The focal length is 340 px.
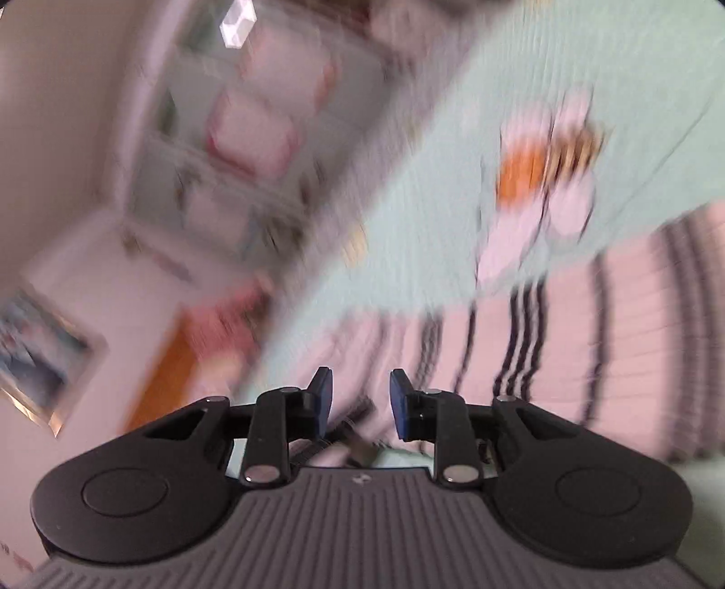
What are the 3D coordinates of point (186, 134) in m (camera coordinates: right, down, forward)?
(-1.270, -1.149, 1.962)

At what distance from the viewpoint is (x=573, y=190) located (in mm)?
157

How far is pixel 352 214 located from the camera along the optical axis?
0.738 m

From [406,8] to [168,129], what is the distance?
1.797 meters

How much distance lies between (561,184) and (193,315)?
1.717 m

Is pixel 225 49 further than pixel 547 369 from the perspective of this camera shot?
Yes

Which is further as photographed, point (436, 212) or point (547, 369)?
point (436, 212)

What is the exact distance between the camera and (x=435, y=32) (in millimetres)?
1499

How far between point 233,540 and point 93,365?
2.252 metres

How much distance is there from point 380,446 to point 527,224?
0.173 meters

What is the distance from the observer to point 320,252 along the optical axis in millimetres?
886

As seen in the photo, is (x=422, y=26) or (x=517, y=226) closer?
(x=517, y=226)

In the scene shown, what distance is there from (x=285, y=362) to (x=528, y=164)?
573mm

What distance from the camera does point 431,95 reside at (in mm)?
609

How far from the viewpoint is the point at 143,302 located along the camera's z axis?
2.032 m

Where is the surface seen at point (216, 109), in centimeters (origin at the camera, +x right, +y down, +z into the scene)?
(-100.0, -125.3, 186.3)

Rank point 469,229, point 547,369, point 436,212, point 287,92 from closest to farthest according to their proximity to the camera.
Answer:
point 547,369, point 469,229, point 436,212, point 287,92

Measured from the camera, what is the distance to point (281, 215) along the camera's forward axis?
2.380 metres

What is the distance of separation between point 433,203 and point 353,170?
0.892m

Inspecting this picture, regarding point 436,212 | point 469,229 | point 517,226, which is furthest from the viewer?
point 436,212

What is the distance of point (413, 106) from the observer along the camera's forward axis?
740 millimetres

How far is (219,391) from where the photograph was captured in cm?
124.6

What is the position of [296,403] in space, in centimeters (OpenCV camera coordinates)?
(-2.0, 3.0, 9.1)
